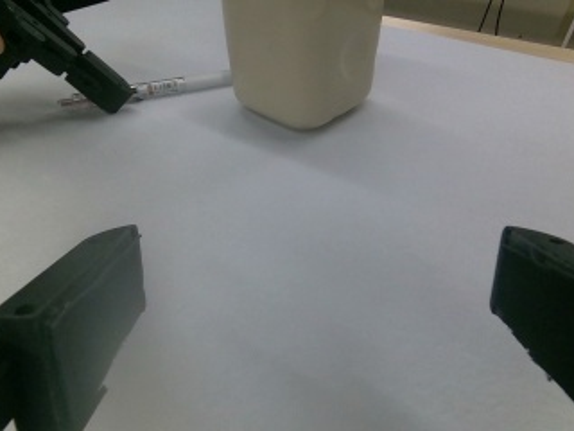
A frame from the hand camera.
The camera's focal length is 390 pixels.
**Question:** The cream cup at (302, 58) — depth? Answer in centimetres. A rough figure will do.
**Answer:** Maybe 22 centimetres.

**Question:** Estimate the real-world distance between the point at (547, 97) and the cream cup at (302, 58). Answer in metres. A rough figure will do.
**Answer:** Straight line: 0.19 metres.

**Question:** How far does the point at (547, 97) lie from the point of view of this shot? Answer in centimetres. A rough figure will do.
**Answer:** Somewhere near 29 centimetres.

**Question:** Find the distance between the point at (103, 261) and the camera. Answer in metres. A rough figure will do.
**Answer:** Its depth is about 0.07 metres.

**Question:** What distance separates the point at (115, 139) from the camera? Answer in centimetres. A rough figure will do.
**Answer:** About 26 centimetres.

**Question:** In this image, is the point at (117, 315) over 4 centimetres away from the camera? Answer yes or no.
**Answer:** yes

